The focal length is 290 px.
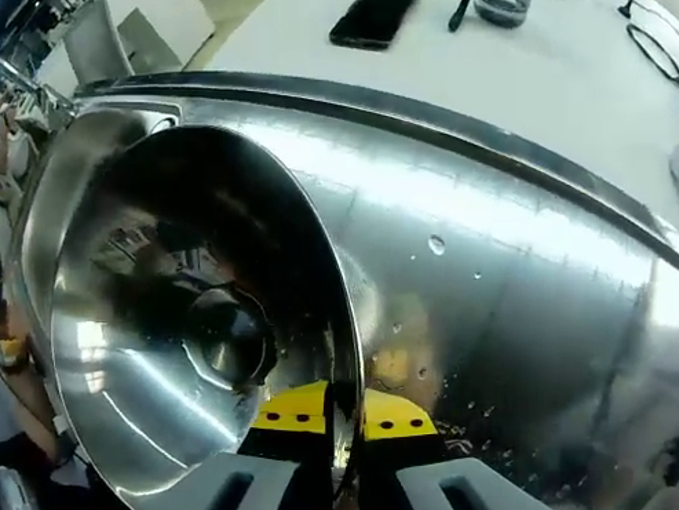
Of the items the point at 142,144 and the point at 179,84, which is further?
the point at 179,84

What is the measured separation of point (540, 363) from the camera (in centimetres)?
14.2

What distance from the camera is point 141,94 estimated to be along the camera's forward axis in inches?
10.53

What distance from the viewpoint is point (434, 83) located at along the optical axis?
241mm

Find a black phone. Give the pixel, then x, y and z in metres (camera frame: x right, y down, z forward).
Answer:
(375, 13), at (0.041, -0.296, 0.266)

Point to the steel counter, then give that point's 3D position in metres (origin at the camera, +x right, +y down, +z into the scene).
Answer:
(543, 305), at (0.126, 0.033, 0.148)

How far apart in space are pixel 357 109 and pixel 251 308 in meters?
0.150

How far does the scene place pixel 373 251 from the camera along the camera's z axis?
0.176m

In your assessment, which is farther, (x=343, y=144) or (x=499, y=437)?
(x=343, y=144)

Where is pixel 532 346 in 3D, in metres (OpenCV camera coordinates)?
(0.118, 0.058, 0.145)

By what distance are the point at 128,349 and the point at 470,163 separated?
0.865 ft

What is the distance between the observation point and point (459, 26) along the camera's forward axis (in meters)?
0.251

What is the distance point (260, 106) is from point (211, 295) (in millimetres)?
156

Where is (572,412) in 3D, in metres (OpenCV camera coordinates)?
(0.154, 0.109, 0.127)

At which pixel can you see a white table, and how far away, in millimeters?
[557,86], 216 millimeters

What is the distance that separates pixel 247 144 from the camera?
0.107 m

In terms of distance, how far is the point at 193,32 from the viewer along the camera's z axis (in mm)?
1318

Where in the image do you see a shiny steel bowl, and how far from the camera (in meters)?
(168, 331), 0.169 meters

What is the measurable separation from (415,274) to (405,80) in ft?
0.659

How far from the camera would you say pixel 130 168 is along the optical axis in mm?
120

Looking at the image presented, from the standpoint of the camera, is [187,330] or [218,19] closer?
[187,330]

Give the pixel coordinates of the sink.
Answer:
(80, 174)
